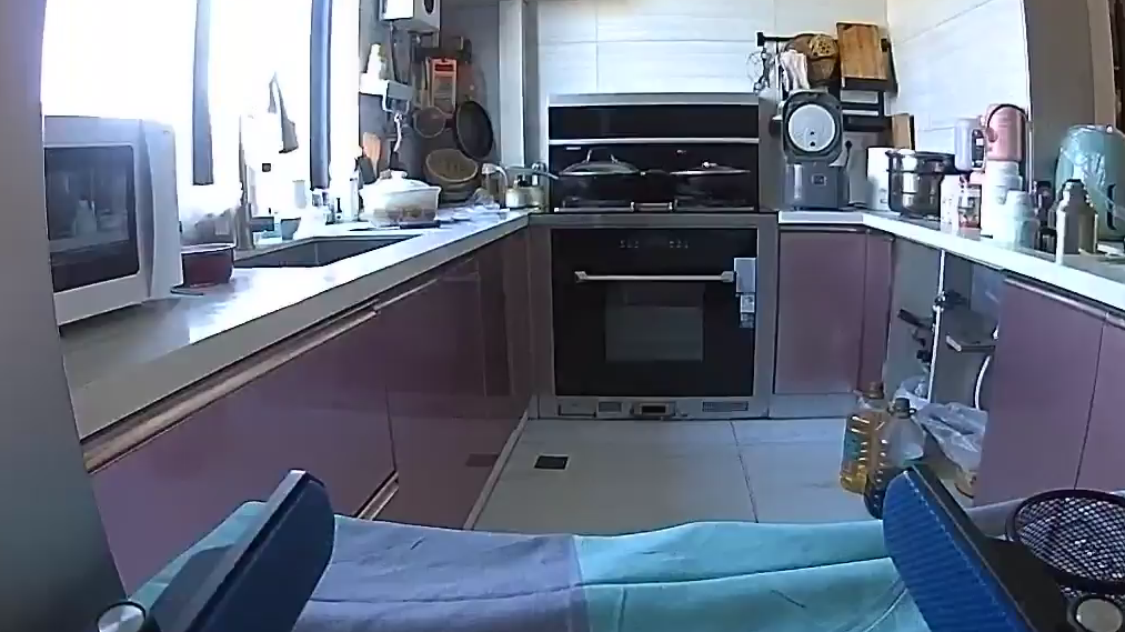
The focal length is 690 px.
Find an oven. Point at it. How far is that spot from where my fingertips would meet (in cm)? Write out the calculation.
Where the fingertips would meet: at (599, 456), depth ≈ 13.1 cm
Oven: at (656, 308), depth ≈ 246.2 cm
Ahead = object depth - fingertip depth = 246.2 - 13.1 = 233.1 cm
Right of the fingertips ≈ 20.3 cm
Down from the fingertips ≈ 7.3 cm
Distance = √(ahead² + right² + down²) = √(233.1² + 20.3² + 7.3²) = 234.1 cm
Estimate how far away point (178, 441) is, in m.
0.552
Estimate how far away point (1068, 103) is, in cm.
156.3
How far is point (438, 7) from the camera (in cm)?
253.7
